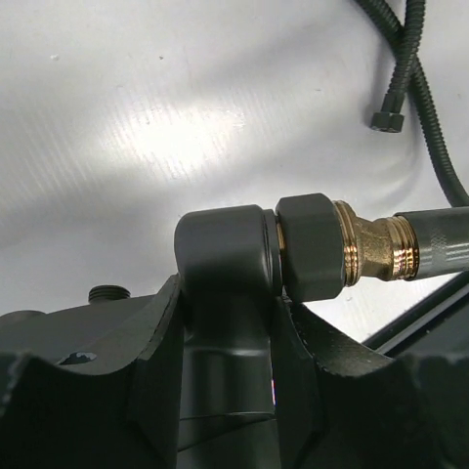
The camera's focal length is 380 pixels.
Check the length of the small dark nut at 314,271. Measure in mm. Format: JSON Answer: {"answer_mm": 34}
Tell me the width of the small dark nut at 314,271 in the real world. Measure in mm. Format: JSON Answer: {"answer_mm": 17}
depth of the brass connector at 381,249
Measure in mm. Format: JSON Answer: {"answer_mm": 124}
